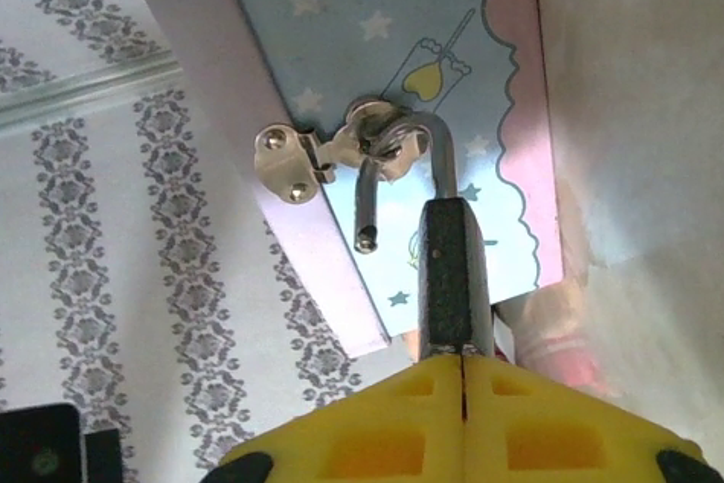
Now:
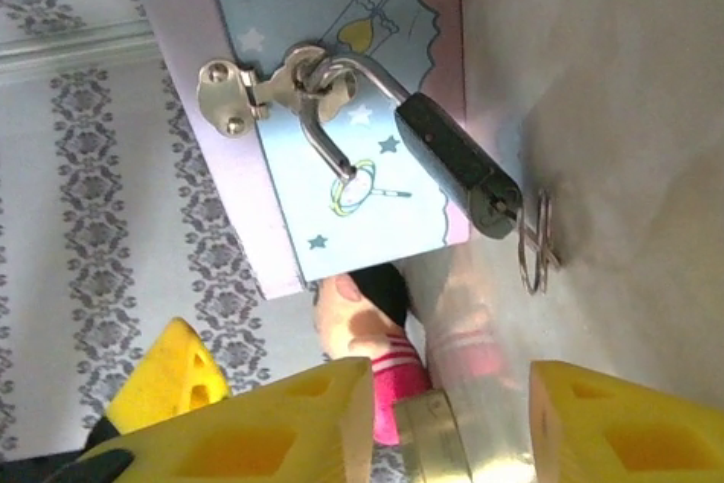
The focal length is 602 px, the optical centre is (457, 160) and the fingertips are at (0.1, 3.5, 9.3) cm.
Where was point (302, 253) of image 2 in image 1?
[383, 311]
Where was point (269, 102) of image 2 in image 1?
[333, 164]
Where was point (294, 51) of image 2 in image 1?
[357, 107]
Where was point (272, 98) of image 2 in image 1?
[336, 159]
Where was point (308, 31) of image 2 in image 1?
[370, 83]
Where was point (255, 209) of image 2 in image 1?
[329, 272]
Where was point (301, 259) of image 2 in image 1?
[382, 317]
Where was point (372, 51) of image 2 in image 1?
[443, 96]
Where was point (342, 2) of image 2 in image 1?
[404, 48]
